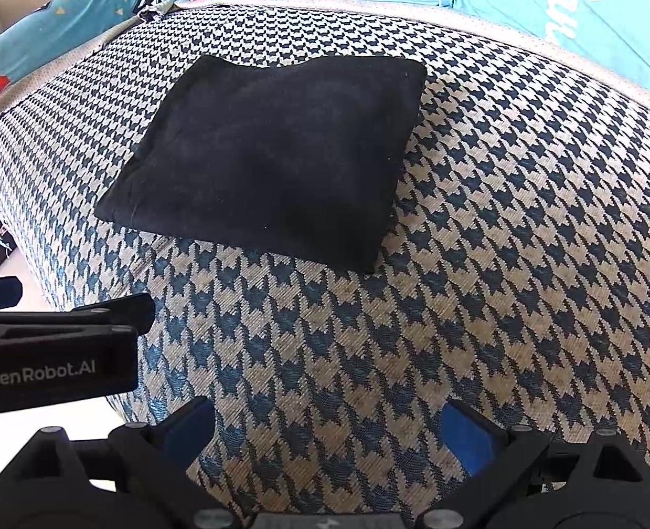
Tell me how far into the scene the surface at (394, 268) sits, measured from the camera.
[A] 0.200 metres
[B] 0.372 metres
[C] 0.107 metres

[A] 0.200 metres

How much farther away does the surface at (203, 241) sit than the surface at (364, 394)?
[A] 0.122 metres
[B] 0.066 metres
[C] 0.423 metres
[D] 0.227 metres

[B] 0.066 metres

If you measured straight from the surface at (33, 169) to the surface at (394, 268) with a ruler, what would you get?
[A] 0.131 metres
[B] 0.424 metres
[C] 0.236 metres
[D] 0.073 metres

[B] 0.424 metres

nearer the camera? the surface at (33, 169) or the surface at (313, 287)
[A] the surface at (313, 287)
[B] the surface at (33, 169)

[A] the surface at (313, 287)

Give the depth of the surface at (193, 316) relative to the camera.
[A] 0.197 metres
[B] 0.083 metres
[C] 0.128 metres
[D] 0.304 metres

[A] 0.197 metres

